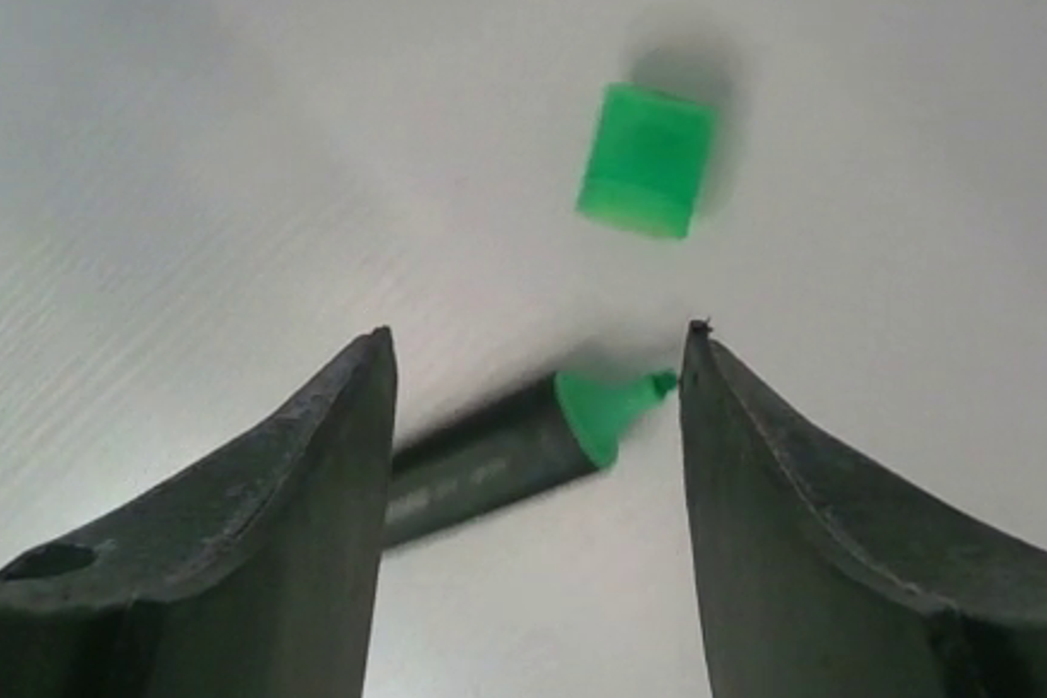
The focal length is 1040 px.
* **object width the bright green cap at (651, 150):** 2.5cm.
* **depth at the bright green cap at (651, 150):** 22.9cm.
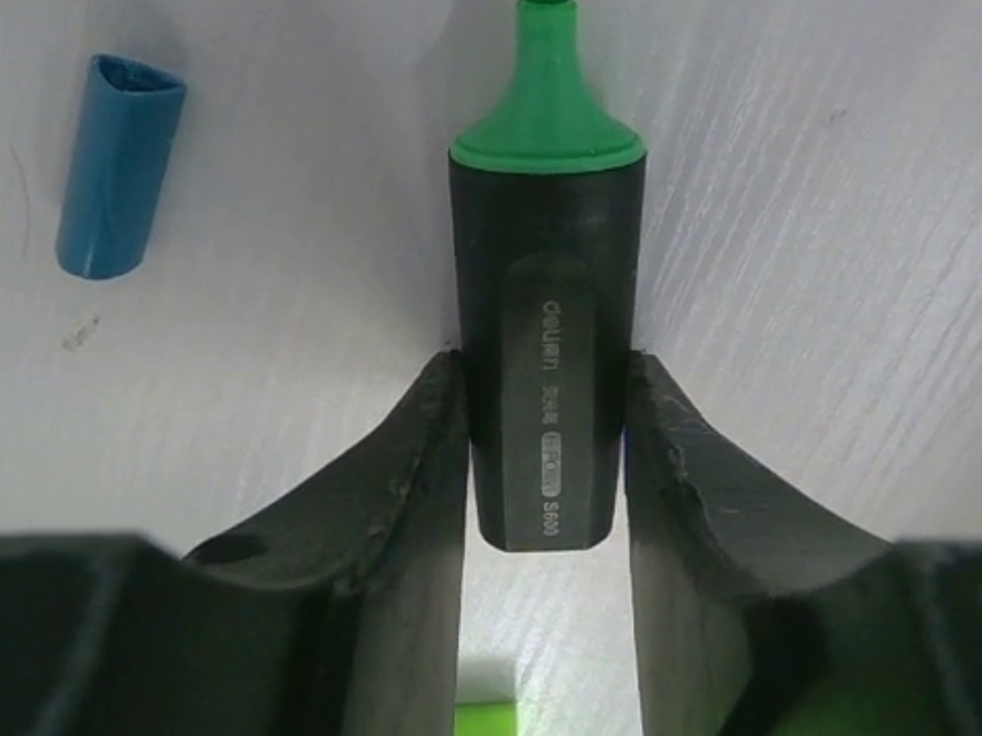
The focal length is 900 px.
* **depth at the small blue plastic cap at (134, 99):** 11.6cm.
